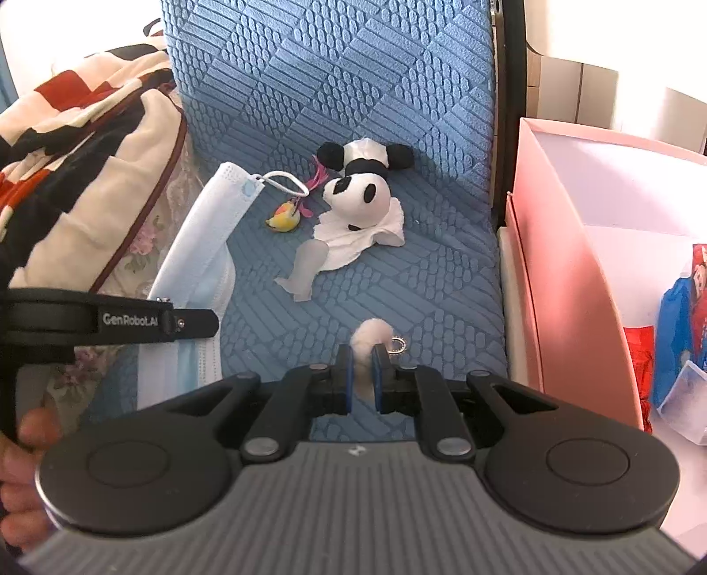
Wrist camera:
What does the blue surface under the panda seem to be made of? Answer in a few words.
Quilted fabric
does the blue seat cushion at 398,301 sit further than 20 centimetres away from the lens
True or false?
true
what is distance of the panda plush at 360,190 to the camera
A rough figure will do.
29 centimetres
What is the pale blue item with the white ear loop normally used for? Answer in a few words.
Covering the nose and mouth
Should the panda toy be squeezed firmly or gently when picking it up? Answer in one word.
Gently
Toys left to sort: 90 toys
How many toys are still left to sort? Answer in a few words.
90 toys
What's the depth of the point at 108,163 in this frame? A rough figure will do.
27 centimetres
